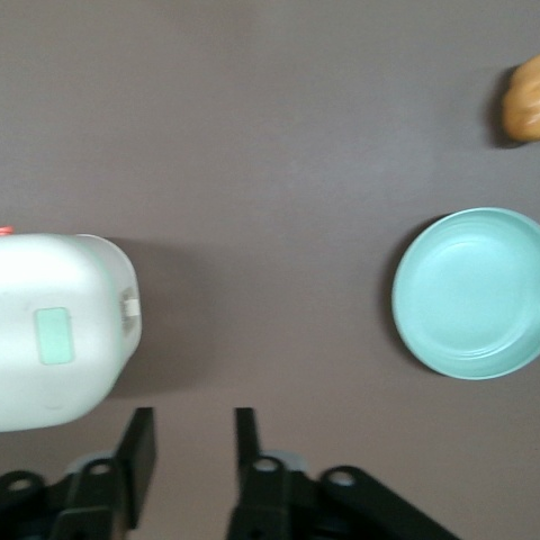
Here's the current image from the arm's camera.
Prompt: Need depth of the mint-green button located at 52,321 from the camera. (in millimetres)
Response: 336 millimetres.

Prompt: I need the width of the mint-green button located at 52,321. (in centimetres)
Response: 2.6 centimetres.

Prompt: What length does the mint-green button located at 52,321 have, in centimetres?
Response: 4.4 centimetres.

